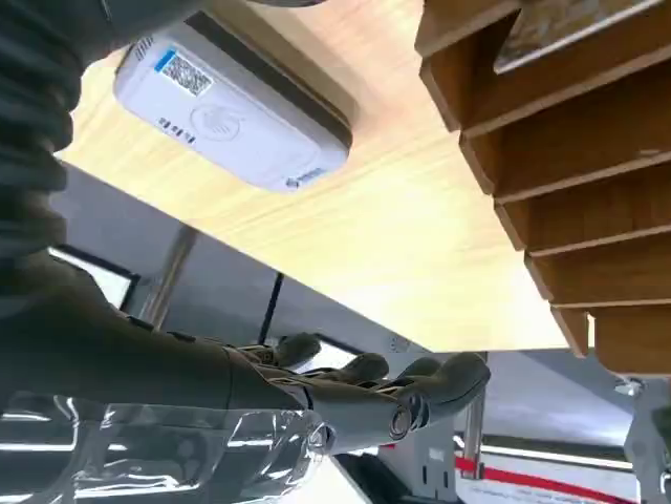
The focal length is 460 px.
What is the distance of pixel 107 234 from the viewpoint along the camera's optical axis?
2.823m

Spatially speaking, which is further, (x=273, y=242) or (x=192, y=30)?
(x=273, y=242)

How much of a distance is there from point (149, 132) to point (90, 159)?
8.6 cm

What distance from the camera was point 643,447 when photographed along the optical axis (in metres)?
2.823

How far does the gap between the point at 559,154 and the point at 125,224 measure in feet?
9.101

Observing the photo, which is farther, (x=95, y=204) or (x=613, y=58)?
(x=95, y=204)

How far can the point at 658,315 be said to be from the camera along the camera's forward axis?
0.519 feet

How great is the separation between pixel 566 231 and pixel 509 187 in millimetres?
26

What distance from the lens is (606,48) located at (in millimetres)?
112

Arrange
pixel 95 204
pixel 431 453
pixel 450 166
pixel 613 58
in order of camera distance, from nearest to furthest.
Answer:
pixel 613 58 < pixel 450 166 < pixel 431 453 < pixel 95 204

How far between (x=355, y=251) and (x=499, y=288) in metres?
0.154

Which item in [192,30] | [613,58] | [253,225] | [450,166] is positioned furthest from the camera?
[253,225]

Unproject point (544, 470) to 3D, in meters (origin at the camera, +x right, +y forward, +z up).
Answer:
(2.977, 6.153, -3.119)

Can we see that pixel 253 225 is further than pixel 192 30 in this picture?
Yes

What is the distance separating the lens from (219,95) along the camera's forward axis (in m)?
0.242

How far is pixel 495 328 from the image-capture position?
0.561 m

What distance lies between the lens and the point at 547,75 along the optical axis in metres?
0.123

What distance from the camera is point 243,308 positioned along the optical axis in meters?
3.597

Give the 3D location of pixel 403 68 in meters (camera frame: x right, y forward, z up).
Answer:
(0.036, 0.236, 0.096)

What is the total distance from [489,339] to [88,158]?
0.504 m

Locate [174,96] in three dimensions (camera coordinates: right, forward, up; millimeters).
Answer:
(-86, 252, 84)

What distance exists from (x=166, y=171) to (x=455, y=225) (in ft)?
0.793

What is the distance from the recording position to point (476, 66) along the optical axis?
14.8 centimetres
